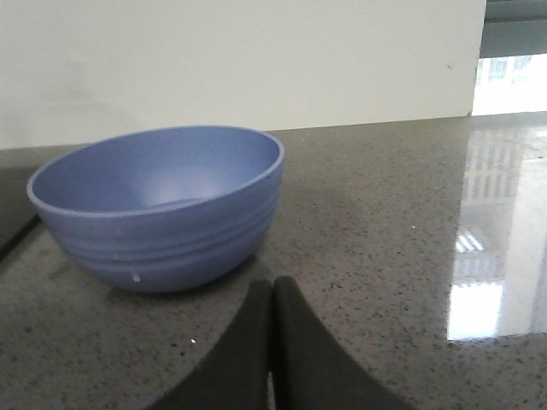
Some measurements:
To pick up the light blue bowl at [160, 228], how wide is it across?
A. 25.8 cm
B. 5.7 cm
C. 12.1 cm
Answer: C.
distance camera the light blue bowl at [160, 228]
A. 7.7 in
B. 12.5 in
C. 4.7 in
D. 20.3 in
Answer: A.
